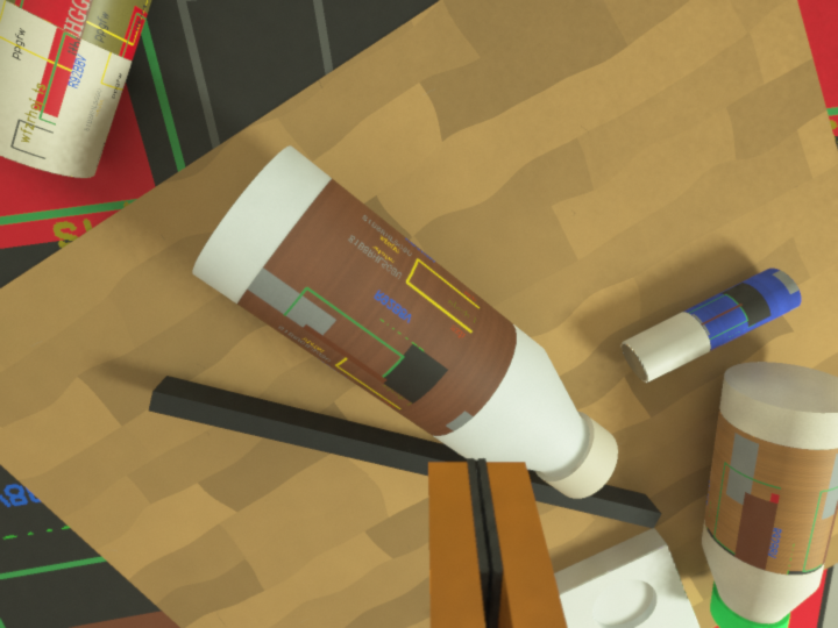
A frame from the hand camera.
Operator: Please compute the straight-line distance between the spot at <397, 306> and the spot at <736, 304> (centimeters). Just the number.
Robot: 13.6
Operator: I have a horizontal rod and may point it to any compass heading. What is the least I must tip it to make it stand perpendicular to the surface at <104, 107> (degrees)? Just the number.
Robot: 9
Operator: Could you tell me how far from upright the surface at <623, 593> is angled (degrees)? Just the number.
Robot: 90
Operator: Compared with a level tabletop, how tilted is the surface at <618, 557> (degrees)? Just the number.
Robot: 90
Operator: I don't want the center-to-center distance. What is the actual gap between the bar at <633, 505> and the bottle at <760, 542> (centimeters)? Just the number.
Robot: 2.1
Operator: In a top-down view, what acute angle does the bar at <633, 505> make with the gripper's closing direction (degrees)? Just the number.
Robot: 20
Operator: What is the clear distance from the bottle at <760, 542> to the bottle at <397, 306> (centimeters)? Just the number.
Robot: 5.1
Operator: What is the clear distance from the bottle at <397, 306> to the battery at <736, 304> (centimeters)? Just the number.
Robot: 2.5
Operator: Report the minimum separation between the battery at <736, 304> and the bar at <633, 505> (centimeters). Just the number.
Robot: 5.5
